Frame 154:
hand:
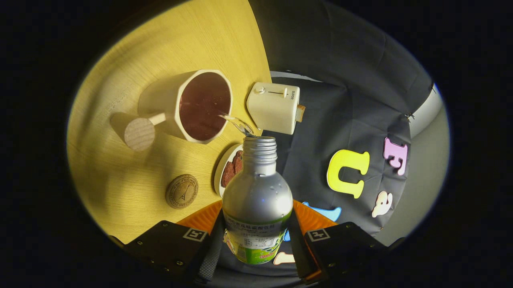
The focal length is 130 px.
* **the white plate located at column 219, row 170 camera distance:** 326 mm
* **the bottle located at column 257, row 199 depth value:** 88 mm
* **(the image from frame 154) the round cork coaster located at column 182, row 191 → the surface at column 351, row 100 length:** 1102 mm
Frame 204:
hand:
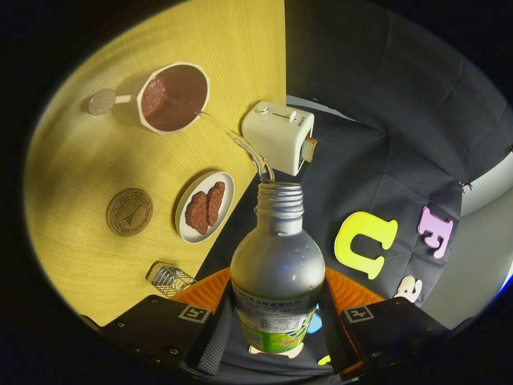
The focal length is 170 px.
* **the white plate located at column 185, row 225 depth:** 368 mm
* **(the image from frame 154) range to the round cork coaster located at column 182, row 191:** 227 mm
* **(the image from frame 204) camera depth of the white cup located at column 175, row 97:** 168 mm
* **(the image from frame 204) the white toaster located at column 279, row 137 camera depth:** 385 mm
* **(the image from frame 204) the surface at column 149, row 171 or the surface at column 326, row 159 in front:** the surface at column 149, row 171
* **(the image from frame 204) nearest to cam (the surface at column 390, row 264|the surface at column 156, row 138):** the surface at column 156, row 138
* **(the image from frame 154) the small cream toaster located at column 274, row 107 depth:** 374 mm
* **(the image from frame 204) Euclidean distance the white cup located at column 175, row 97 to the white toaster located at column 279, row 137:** 266 mm
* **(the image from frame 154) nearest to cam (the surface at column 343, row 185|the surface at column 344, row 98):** the surface at column 343, row 185
